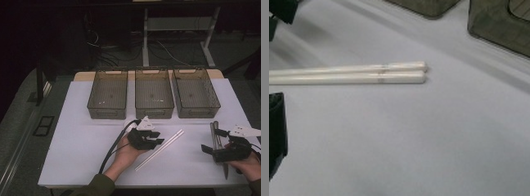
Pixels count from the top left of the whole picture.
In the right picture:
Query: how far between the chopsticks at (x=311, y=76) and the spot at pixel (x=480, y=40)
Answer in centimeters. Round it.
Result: 14 cm
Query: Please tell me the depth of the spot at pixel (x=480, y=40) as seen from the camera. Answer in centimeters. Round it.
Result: 23 cm
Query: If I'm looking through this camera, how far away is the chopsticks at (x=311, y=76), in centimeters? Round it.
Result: 22 cm
